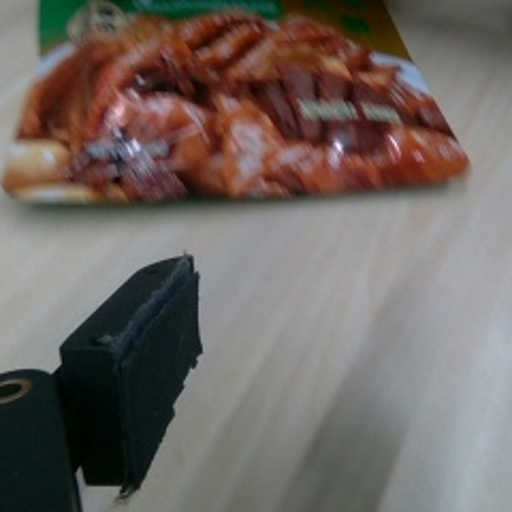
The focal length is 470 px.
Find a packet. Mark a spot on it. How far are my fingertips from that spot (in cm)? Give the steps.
Where the fingertips would meet: at (359, 286), depth: about 11.4 cm
Packet: at (201, 99), depth: about 16.9 cm
Ahead = object depth - fingertip depth = 16.9 - 11.4 = 5.5 cm
Right of the fingertips: about -5.3 cm
Down from the fingertips: about -6.5 cm
Total distance = sqrt(ahead^2 + right^2 + down^2) = sqrt(5.5^2 + (-5.3)^2 + (-6.5)^2) = 10.0 cm
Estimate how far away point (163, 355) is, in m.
0.08
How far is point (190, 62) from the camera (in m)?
0.18
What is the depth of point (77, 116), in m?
0.16
